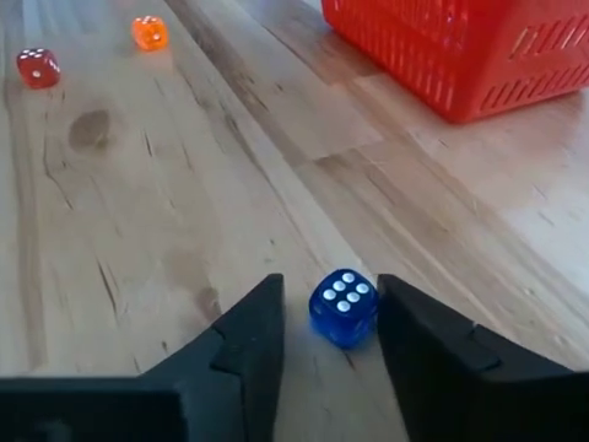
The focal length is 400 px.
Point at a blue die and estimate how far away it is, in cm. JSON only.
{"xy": [342, 302], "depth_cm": 9.0}
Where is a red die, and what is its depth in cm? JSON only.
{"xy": [37, 63], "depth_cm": 15.4}
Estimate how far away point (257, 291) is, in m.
0.09
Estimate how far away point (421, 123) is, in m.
0.15
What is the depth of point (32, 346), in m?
0.09
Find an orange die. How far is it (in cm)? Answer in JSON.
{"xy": [149, 30], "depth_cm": 17.8}
